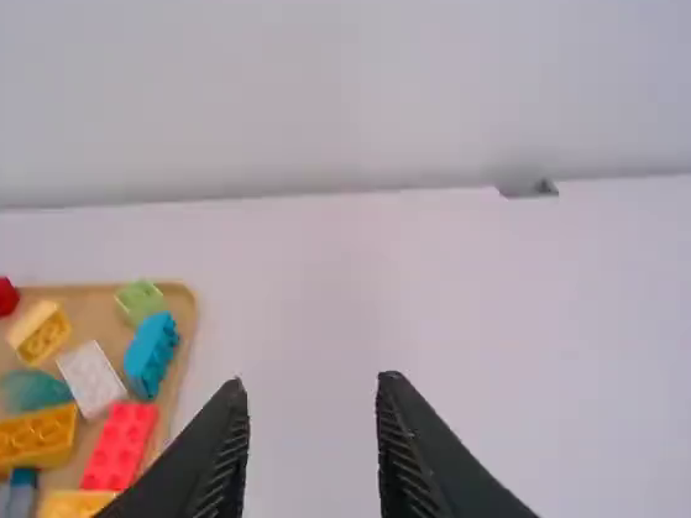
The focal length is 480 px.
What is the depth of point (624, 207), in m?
0.528
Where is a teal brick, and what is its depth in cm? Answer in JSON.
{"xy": [151, 352], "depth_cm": 35.2}
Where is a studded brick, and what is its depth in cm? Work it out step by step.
Pixel: (24, 439)
Edge pixels: (16, 418), (27, 466)
Apparent size = sqrt((27 - 16)^2 + (466 - 418)^2) = 49 px
Physical size: about 3.3 cm
Distance = focal length * physical size / apparent size = 480 * 3.3 / 49 = 32.3 cm
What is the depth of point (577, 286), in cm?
43.3
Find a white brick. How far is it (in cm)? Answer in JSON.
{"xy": [93, 378], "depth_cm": 35.7}
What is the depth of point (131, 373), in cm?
34.5
